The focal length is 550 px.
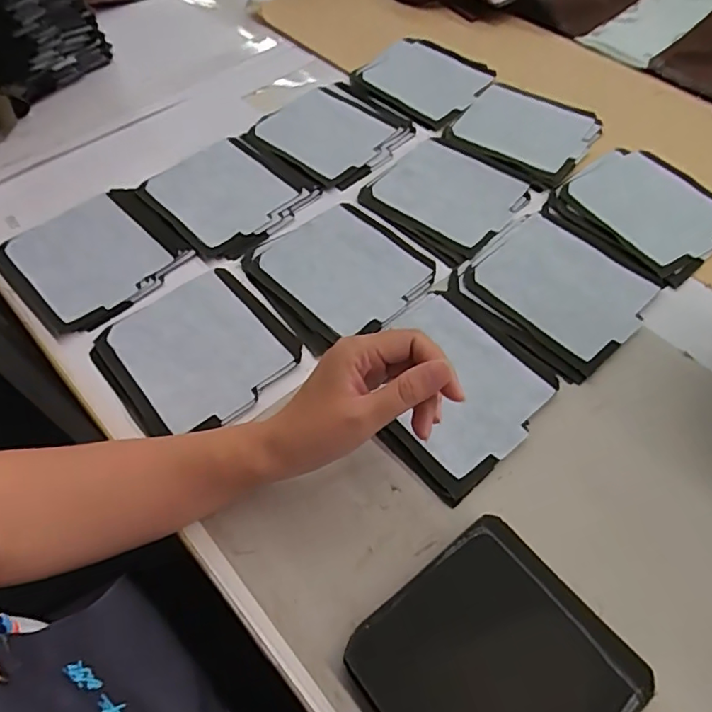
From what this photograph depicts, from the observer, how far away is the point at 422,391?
313 mm

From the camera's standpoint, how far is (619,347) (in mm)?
437

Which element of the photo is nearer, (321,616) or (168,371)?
(321,616)

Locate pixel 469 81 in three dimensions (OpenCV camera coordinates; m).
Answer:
(0.132, -0.318, 0.634)

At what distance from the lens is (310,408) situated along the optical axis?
0.323 meters

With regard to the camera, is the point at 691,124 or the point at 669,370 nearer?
the point at 669,370

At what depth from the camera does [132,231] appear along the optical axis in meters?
0.516

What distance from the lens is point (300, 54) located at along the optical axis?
2.235ft

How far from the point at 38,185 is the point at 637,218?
1.931ft

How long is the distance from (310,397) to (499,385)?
164mm

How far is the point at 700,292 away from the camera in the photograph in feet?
1.552

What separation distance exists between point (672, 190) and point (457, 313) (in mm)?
269

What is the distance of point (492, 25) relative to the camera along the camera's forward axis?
717 mm

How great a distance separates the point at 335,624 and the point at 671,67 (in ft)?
2.354

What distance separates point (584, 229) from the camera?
1.671 ft

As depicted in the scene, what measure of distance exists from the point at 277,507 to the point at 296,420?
0.085 m

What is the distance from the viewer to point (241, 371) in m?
0.432

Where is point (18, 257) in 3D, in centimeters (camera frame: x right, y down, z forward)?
(-30.5, -8.8, 49.3)

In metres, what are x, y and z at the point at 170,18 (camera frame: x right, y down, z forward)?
(-0.261, -0.473, 0.767)

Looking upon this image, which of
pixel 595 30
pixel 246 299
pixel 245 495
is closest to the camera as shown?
pixel 245 495

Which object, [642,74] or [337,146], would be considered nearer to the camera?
[337,146]

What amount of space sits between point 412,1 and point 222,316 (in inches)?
22.48

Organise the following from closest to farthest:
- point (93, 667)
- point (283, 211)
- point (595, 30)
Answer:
point (93, 667) → point (283, 211) → point (595, 30)
